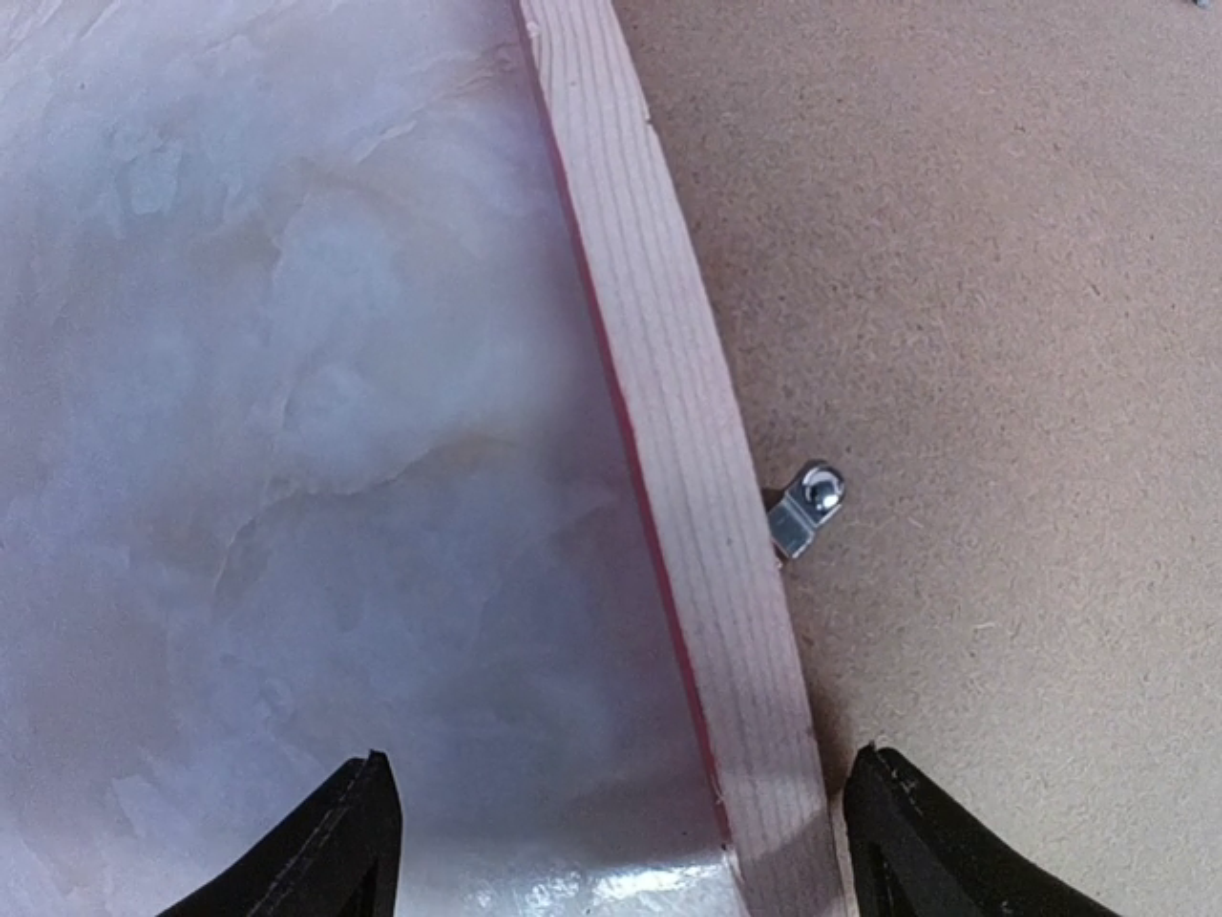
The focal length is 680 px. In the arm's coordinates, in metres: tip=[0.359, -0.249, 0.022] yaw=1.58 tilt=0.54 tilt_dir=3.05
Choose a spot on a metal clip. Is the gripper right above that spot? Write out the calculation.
Metal clip: at (804, 507)
Where the gripper would land: (615, 763)
Offset right in the image ≈ 0.031 m
Offset up in the image ≈ 0.043 m
Image right, in the arm's axes = (cos(yaw), sin(yaw)) = (cos(1.58), sin(1.58)) = (-0.009, 1.000)
Image up, in the arm's axes = (-sin(yaw), cos(yaw)) = (-1.000, -0.009)
Move = offset right * image right + offset up * image up = 0.031 * (-0.009, 1.000) + 0.043 * (-1.000, -0.009) = (-0.043, 0.031) m
Goal = tip + move = (0.359, -0.249) + (-0.043, 0.031) = (0.316, -0.218) m
Length of the move = sqrt((-0.043)^2 + 0.031^2) = 0.053 m
Lined up (within 0.02 m)? 0.053 >= 0.02, so no
